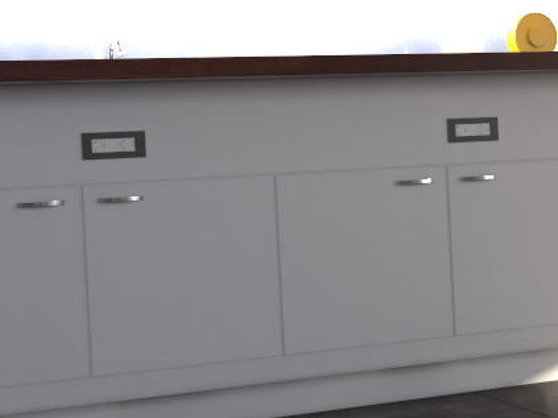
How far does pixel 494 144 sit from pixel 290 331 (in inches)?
31.6

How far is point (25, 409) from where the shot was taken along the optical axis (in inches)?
113

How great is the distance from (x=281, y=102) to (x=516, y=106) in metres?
0.72

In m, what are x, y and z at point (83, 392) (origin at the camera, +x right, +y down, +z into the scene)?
(-0.49, 0.46, 2.93)

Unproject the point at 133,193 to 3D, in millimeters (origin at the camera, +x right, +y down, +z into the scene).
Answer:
(-369, -41, 2965)

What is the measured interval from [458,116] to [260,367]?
897mm

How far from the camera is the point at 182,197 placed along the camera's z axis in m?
3.01

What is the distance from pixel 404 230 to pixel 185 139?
675 mm

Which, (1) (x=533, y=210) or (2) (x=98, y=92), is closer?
(2) (x=98, y=92)

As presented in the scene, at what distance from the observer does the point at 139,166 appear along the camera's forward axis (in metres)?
2.97

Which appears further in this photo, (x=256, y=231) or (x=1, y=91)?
(x=256, y=231)

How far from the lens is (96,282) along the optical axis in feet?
9.63

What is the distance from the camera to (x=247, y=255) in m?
3.08

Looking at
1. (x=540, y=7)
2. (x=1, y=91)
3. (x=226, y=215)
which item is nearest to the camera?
(x=1, y=91)

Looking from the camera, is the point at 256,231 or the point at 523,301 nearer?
the point at 256,231

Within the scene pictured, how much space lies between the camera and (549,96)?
11.2 ft

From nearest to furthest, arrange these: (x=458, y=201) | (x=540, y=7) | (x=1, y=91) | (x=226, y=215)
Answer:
(x=1, y=91) → (x=226, y=215) → (x=458, y=201) → (x=540, y=7)

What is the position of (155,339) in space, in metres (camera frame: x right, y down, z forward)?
(-0.32, 0.33, 2.99)

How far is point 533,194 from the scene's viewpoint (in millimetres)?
3385

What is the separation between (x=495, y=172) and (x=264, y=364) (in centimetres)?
87

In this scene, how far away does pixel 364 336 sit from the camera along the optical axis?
3.20m

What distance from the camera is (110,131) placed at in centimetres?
294

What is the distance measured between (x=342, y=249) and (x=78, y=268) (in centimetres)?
72
